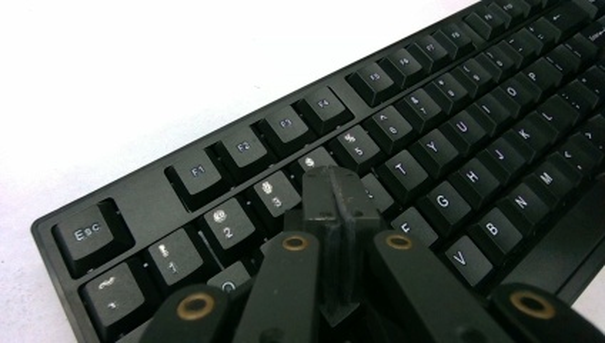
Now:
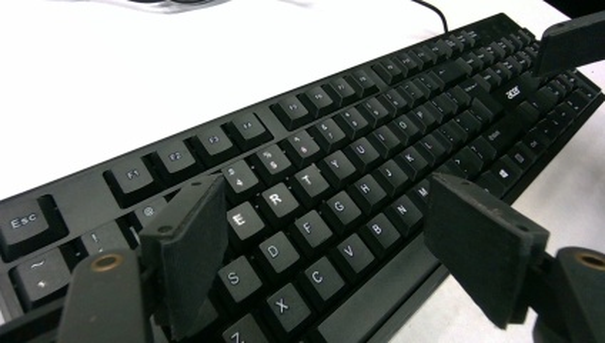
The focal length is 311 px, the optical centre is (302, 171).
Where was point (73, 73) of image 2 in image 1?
[121, 52]
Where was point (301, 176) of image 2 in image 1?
[394, 164]
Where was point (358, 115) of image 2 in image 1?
[455, 82]
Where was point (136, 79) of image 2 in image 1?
[188, 54]
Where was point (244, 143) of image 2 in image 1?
[321, 126]
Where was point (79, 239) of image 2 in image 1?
[146, 251]
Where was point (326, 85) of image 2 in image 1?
[410, 45]
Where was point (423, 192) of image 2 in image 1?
[545, 178]
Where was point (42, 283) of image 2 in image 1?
[113, 305]
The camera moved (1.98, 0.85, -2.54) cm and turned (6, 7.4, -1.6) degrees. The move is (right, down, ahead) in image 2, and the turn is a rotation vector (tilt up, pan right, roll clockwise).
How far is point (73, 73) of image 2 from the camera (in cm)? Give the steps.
Match in image 1: (121, 52)
Lens distortion: small
With the camera's turn undone = (121, 52) rotated by (-6, -7.4, 1.6) degrees = (74, 74)
Parallax in x = 74 - 73 = 1 px, too small to triangulate
Estimated depth ≈ 17.3 cm
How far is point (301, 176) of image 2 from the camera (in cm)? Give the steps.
Match in image 1: (394, 164)
Lens distortion: small
With the camera's turn undone = (394, 164) rotated by (-6, -7.4, 1.6) degrees = (352, 198)
Parallax in x = 352 - 301 = 51 px
Pixels from centre = 352 - 302 = 50 px
Depth = (focal length * move right - pixels from centre * move ahead) / parallax = (311 * 1.98 - 50 * (-2.54)) / 51 = (615.78 - (-127)) / 51 = 742.78 / 51 = 14.6 cm
